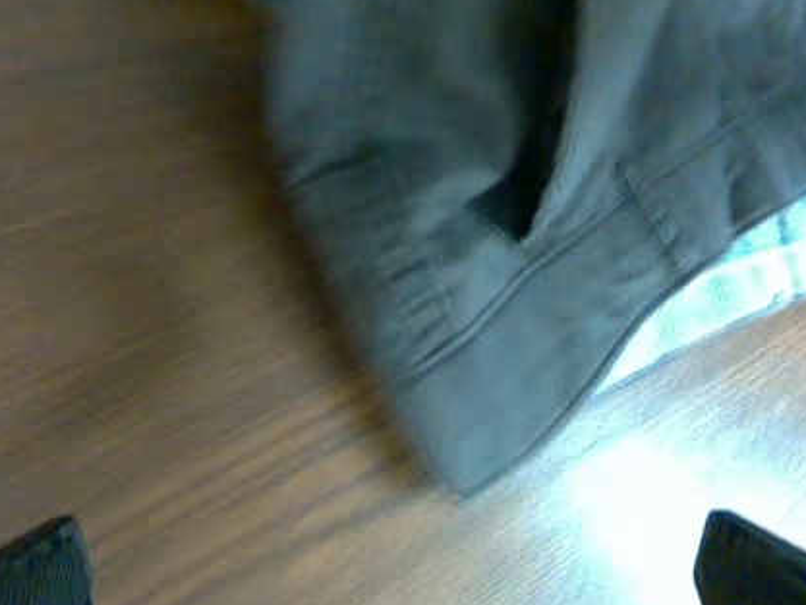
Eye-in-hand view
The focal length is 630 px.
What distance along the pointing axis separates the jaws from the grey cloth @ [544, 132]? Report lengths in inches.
Along the gripper's pointing direction, the grey cloth @ [544, 132] lies ahead of the fingertips by 5.3 inches.
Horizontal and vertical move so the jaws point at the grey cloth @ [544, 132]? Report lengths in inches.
The sideways and vertical offset from the gripper's axis to the grey cloth @ [544, 132] is 1.8 inches to the right and 1.6 inches up.
